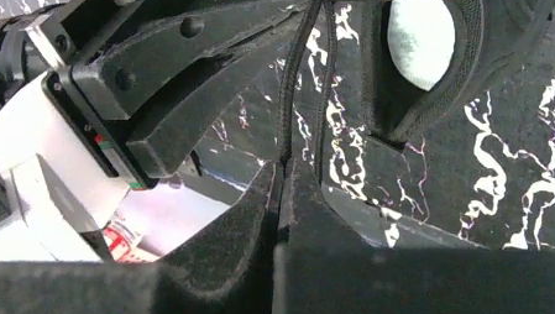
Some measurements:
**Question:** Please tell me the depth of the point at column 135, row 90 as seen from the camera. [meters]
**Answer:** 0.192 m.

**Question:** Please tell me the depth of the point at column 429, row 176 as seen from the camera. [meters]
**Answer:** 0.443 m.

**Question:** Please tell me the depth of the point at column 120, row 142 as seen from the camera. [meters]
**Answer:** 0.201 m.

